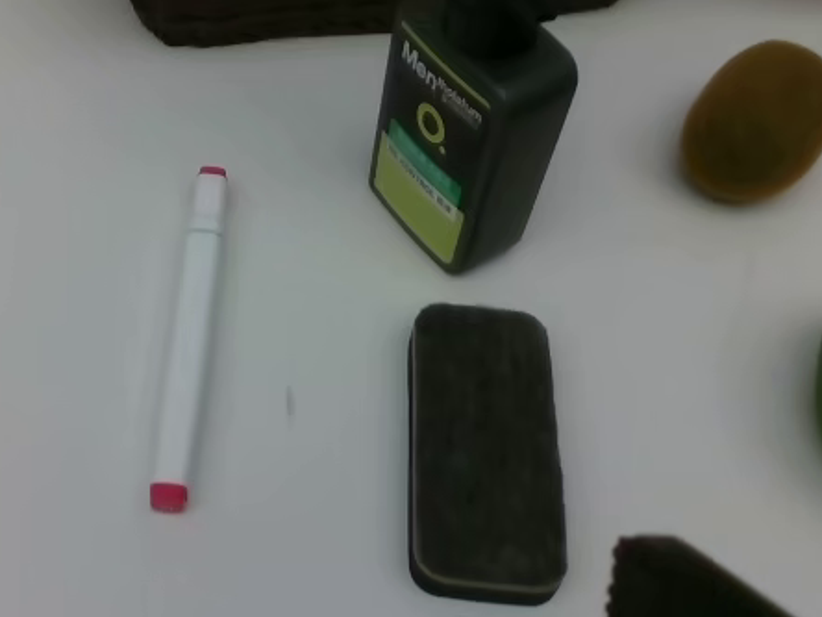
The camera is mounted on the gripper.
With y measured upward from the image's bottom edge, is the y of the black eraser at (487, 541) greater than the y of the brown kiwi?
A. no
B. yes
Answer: A.
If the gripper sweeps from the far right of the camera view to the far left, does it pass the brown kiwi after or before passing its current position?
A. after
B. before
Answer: B.
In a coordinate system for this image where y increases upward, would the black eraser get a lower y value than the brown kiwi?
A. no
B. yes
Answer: B.
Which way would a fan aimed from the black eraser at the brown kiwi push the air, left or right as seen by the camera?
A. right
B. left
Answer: A.
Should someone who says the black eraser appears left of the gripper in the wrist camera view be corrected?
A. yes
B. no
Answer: A.
